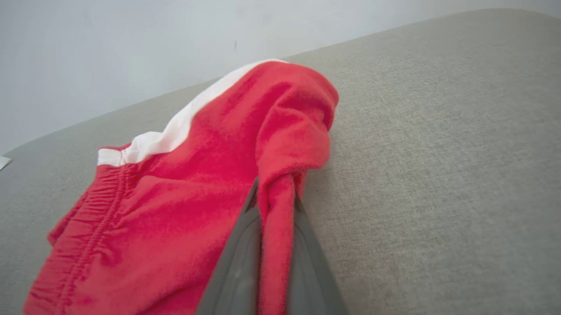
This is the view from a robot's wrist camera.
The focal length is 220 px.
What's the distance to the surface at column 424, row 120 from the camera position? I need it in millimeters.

144 mm

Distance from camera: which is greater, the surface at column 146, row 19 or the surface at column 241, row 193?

the surface at column 146, row 19

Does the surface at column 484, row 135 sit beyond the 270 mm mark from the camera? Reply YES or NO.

NO

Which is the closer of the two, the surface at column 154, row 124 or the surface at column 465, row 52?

the surface at column 465, row 52

